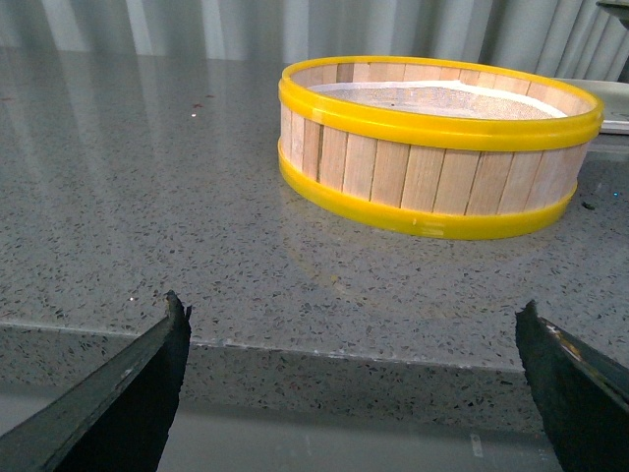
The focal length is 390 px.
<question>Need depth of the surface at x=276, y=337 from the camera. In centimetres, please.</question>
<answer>The camera is 15.4 cm from the surface at x=276, y=337.</answer>
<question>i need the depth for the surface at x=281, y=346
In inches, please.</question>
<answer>I'd estimate 5.9 in.</answer>
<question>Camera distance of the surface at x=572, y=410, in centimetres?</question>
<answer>8.1 cm.</answer>
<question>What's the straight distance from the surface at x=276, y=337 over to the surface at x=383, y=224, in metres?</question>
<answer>0.102 m or so.</answer>
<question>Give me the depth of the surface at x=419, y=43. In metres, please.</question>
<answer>Approximately 0.710 m.</answer>
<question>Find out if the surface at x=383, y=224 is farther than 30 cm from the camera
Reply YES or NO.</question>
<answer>NO</answer>
